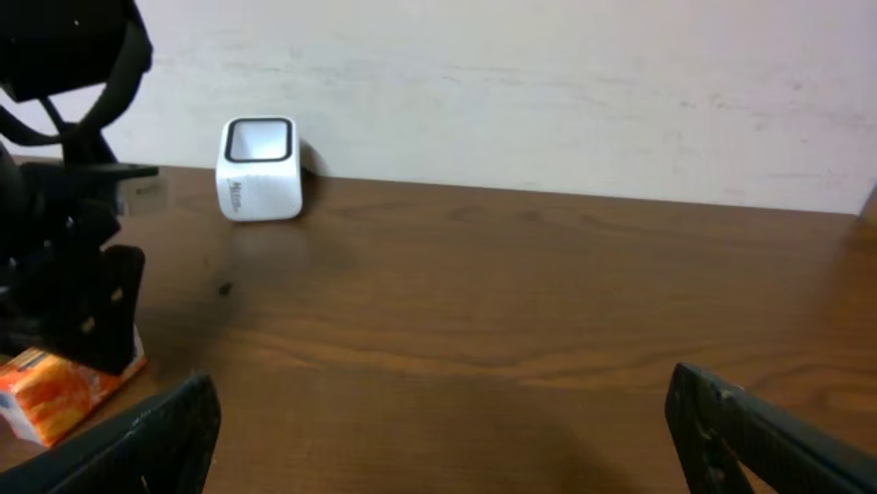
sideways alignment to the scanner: 18.7 cm left
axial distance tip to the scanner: 39.3 cm
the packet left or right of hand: left
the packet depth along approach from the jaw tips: 12.5 cm
